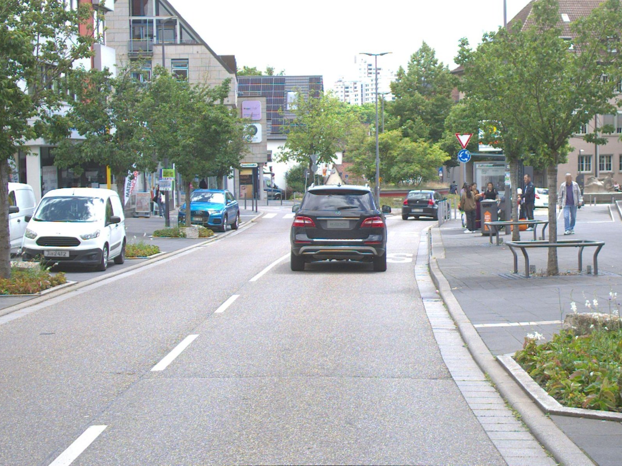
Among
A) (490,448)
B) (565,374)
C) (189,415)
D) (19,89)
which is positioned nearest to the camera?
(490,448)

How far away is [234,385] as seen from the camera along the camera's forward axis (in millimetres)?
11001

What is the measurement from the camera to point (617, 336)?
35.7 ft

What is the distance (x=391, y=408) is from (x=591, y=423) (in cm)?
161

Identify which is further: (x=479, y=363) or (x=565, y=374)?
(x=479, y=363)

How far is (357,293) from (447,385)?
9823mm

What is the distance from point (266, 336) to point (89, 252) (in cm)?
1279

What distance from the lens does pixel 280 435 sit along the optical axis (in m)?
8.76

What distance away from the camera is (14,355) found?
44.3 feet

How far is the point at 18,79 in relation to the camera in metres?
20.4

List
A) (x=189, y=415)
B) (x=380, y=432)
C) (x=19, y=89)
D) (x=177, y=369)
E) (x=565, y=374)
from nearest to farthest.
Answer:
(x=380, y=432), (x=189, y=415), (x=565, y=374), (x=177, y=369), (x=19, y=89)

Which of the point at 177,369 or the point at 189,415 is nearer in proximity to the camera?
the point at 189,415

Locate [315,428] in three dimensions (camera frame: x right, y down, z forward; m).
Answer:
(0.03, 1.31, 8.96)

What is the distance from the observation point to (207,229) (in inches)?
1801

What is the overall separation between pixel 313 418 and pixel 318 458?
1.44 m

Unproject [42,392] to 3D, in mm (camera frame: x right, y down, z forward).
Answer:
(-2185, 1294, 10864)

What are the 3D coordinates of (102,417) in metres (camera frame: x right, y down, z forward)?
(-1.48, 1.31, 9.50)

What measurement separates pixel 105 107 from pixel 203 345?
20698 mm

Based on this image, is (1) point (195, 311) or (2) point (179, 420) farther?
(1) point (195, 311)

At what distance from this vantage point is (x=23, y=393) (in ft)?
35.7

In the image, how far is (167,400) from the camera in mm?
10206

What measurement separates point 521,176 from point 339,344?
25.8 m

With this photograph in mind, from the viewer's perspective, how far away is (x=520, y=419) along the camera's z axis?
952 centimetres
